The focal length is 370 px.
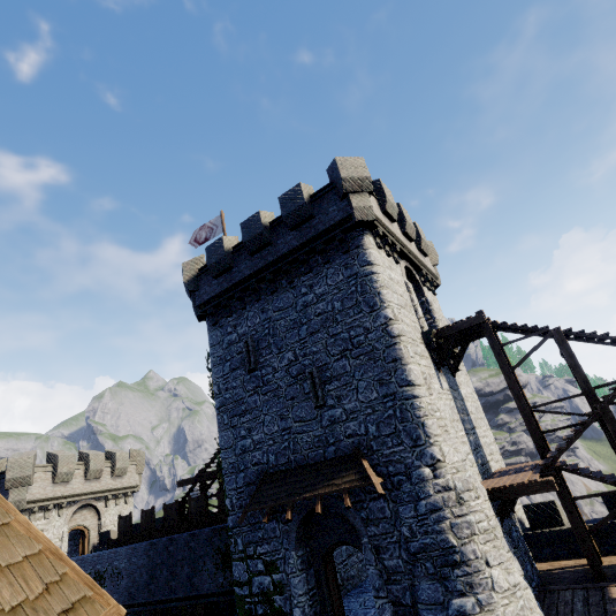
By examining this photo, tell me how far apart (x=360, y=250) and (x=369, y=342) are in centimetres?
385

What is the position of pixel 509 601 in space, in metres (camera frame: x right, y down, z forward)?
(5.48, 7.94, 10.12)

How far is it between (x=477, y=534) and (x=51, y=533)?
1115 inches

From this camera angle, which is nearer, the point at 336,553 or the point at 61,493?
the point at 336,553

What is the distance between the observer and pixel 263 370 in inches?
656

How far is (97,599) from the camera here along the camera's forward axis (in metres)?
3.88

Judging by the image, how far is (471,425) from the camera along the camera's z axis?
16322mm

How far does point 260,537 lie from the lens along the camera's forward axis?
1484 cm

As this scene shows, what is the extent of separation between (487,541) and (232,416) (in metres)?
10.9

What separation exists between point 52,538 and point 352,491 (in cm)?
2459

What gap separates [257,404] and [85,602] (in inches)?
504

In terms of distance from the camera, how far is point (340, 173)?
1527 cm

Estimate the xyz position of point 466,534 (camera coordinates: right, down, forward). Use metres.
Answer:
(4.62, 6.56, 10.80)

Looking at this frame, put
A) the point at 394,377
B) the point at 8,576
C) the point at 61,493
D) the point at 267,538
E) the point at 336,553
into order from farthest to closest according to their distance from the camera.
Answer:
the point at 61,493 > the point at 336,553 > the point at 267,538 > the point at 394,377 > the point at 8,576

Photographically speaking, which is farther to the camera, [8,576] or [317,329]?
[317,329]

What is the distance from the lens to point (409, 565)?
11.5 meters

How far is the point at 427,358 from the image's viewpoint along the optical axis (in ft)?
49.0

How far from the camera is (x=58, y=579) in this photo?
11.6 feet

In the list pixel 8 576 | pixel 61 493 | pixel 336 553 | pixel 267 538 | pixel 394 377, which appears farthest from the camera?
pixel 61 493

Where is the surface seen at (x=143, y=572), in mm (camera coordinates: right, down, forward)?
(-8654, 13924, 20178)

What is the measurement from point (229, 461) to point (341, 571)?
766 centimetres

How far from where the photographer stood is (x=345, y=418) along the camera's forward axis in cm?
1383

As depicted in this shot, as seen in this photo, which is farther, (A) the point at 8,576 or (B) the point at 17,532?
(B) the point at 17,532
